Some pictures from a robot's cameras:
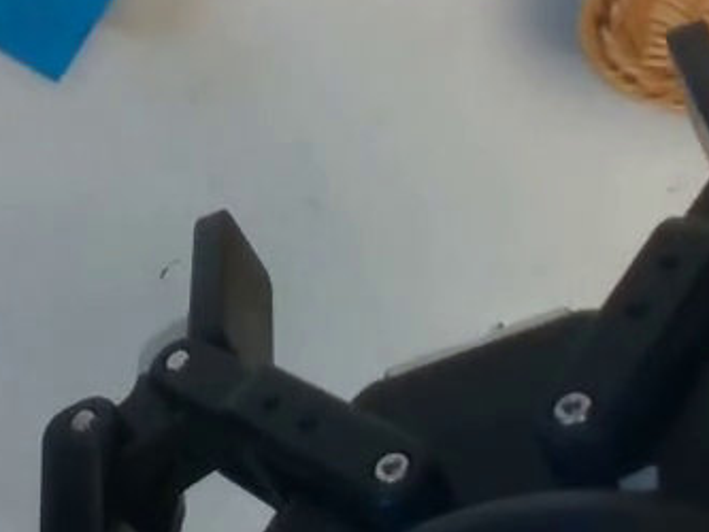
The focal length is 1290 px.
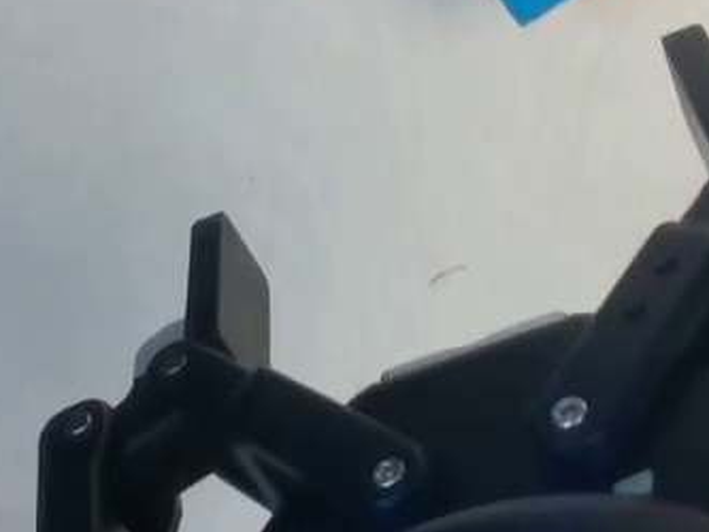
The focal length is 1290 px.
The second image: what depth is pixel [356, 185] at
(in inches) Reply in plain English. 19.1 inches from the camera.
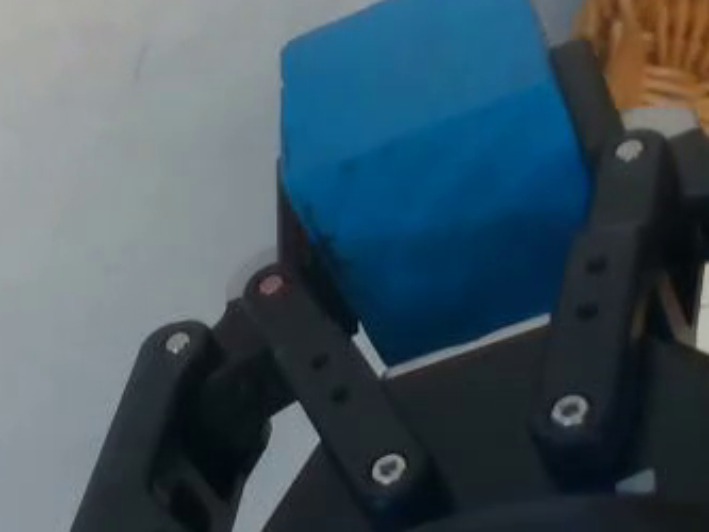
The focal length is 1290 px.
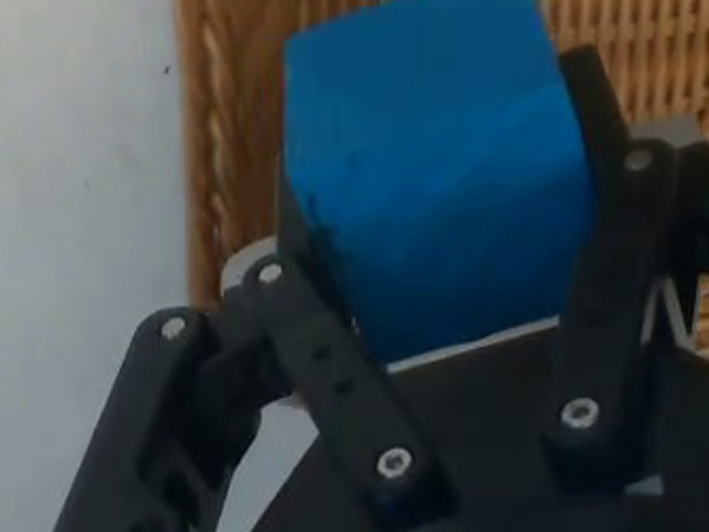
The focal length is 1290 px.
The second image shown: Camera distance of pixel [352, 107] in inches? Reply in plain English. 18.4 inches or so.
